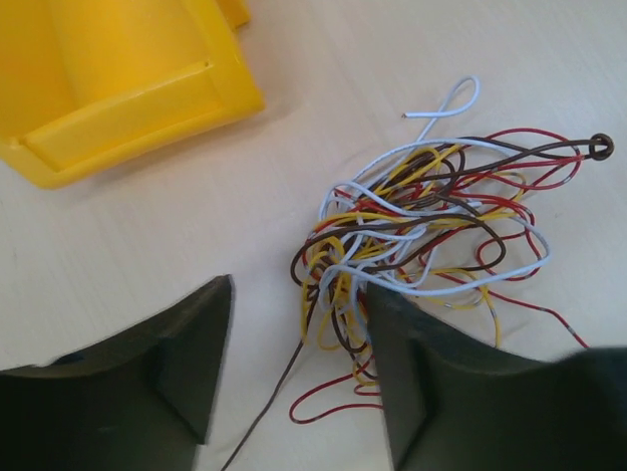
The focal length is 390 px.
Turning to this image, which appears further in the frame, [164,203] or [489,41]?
[164,203]

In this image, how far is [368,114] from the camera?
0.19m

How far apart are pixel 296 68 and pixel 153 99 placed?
2.80 inches

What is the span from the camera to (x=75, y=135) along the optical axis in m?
0.18

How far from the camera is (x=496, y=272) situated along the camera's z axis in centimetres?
17.8

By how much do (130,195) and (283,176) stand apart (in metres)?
0.09

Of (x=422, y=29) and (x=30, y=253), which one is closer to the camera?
(x=422, y=29)

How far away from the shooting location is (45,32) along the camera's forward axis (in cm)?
21.0

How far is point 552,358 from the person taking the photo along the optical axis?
17.3 cm

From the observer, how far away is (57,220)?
22.8 cm

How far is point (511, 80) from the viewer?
17.5 cm

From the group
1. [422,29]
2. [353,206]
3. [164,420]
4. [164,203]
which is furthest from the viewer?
[164,203]

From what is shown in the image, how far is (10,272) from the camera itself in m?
0.24

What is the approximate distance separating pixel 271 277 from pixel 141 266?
0.247 feet

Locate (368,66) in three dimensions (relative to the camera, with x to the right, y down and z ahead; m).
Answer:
(0.026, -0.081, 0.188)

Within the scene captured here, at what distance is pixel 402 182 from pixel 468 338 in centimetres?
9.5

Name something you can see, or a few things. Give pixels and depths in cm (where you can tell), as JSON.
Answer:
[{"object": "yellow bin", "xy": [120, 75], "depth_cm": 21.3}, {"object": "cables", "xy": [421, 220]}]

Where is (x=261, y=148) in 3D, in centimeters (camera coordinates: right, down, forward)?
(-2.7, -4.4, 20.1)
